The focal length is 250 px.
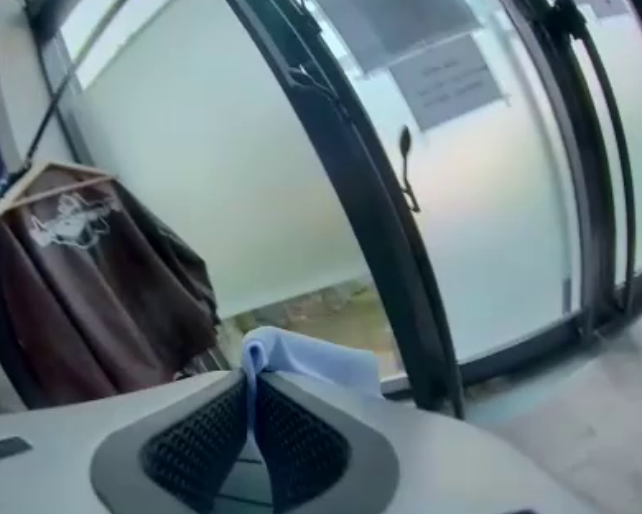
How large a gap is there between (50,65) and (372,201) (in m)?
1.598

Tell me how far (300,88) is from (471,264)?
74.2 centimetres

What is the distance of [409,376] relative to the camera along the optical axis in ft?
2.890

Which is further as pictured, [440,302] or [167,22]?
[167,22]

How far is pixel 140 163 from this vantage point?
76.7 centimetres

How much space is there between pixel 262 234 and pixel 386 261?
16.22 inches

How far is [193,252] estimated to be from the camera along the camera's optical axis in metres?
0.805

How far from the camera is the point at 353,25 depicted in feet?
1.824

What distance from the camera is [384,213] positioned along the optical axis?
0.703 metres

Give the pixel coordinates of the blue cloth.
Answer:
[308, 359]

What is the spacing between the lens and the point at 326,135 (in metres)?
0.627

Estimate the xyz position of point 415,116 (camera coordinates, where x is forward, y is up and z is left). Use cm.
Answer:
(64.7, 38.6, -28.3)

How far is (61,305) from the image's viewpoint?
0.342 metres

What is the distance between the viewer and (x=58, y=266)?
14.18 inches

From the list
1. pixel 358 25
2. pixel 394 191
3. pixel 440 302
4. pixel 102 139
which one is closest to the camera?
pixel 394 191

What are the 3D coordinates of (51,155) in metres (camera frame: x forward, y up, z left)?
(0.571, 0.412, 1.055)

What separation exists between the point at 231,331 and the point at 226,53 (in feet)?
3.977

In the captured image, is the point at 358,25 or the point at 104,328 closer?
the point at 104,328
